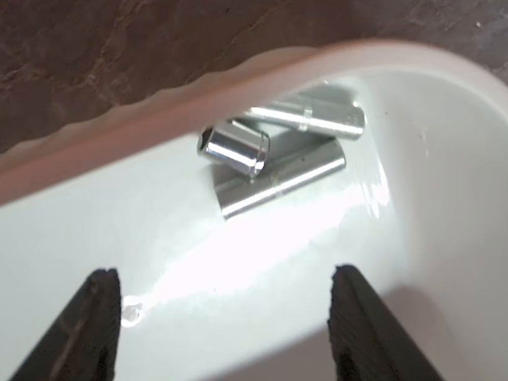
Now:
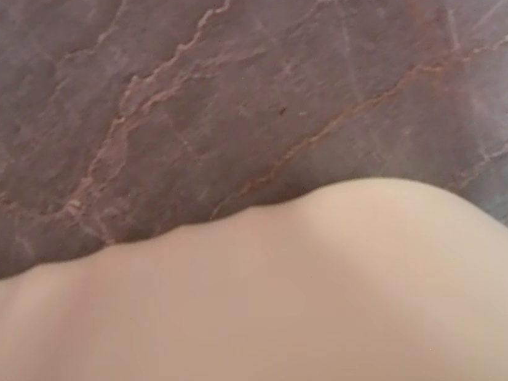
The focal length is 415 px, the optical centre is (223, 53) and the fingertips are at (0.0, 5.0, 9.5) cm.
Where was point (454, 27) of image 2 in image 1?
out of view
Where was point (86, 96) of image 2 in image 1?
[98, 2]
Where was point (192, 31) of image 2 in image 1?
out of view
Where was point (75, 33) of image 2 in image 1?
out of view
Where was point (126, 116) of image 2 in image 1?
[124, 15]
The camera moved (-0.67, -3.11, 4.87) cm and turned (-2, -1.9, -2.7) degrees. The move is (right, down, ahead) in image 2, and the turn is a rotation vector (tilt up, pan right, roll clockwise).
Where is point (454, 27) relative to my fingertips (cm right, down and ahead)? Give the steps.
In image 1: out of view, so can't triangulate
Depth ≈ 9.5 cm
Right of the camera = (x − centre x) × depth ÷ focal length = (454 − 223) × 9.5 ÷ 415 = 5.3 cm
Down from the camera = (y − centre y) × depth ÷ focal length = (27 − 53) × 9.5 ÷ 415 = -0.6 cm
From the fingertips = (right, down, depth) − fingertips = (5.3, -0.6, 9.5) − (0.0, 5.0, 9.5) = (5.3, -5.6, 0.0) cm
Would closing now pinch that exact spot? no
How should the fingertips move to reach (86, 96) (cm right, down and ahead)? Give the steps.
In image 1: (98, 2)
Lens distortion: small
Without the rotation = (98, 2) rotated by (2, 1.9, 2.7) degrees = (115, -18)
Shift in y = -18 − 96 = -114 px
Pixels from centre = -18 − 53 = -71 px
Depth = (focal length × move down − pixels from centre × move ahead) ÷ shift = (415 × (-3.11) − (-71) × 4.87) ÷ (-114) = (-1290.65 − (-345.77)) ÷ (-114) = -944.88 ÷ (-114) = 8.3 cm
Right of the camera = (x − centre x) × depth ÷ focal length = (86 − 223) × 8.3 ÷ 415 = -2.7 cm
Down from the camera = (y − centre y) × depth ÷ focal length = (96 − 53) × 8.3 ÷ 415 = 0.9 cm
From the fingertips = (right, down, depth) − fingertips = (-2.7, 0.9, 8.3) − (0.0, 5.0, 9.5) = (-2.7, -4.1, -1.2) cm
Would closing now pinch that exact spot? no
